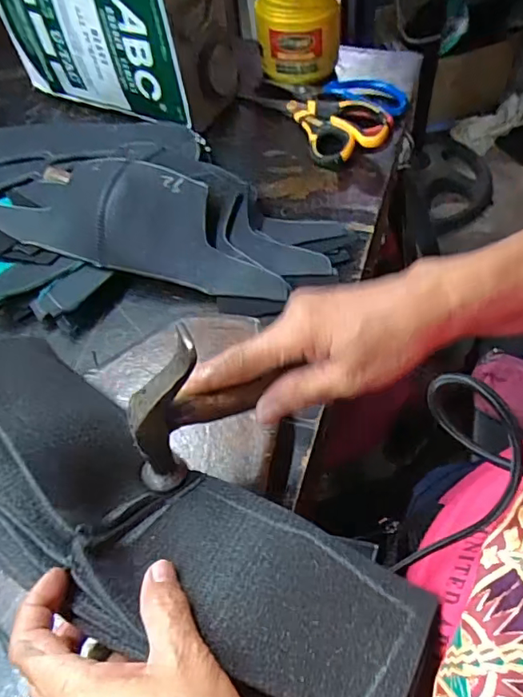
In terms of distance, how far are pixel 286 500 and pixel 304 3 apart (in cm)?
53.5

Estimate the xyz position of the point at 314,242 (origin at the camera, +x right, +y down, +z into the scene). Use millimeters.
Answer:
(51, -90, 495)

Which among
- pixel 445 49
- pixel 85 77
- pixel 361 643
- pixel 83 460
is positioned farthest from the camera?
pixel 445 49

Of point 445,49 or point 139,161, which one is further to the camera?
point 445,49

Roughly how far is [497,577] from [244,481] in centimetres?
17.3

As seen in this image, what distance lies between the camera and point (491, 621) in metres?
0.21

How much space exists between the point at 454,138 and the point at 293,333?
1693 mm

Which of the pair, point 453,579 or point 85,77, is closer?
point 453,579

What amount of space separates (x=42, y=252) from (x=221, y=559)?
36.3 cm

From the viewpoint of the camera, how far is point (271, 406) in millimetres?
306

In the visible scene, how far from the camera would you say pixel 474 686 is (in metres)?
0.20

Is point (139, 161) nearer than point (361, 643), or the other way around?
point (361, 643)

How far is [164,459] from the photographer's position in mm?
314

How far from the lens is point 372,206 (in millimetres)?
524

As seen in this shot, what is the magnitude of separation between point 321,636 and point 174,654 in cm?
7.1

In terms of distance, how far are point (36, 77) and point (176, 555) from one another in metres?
0.65

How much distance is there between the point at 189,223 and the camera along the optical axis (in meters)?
0.47

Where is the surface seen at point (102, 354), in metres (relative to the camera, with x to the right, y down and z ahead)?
(-0.130, 0.010, 0.452)

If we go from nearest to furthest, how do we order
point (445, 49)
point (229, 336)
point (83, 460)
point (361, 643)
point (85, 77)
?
point (361, 643) < point (83, 460) < point (229, 336) < point (85, 77) < point (445, 49)

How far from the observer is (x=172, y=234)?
474 mm

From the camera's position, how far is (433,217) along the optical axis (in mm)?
1552

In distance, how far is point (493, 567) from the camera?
220 millimetres

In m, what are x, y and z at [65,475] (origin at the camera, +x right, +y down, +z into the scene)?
(-0.109, 0.074, 0.294)
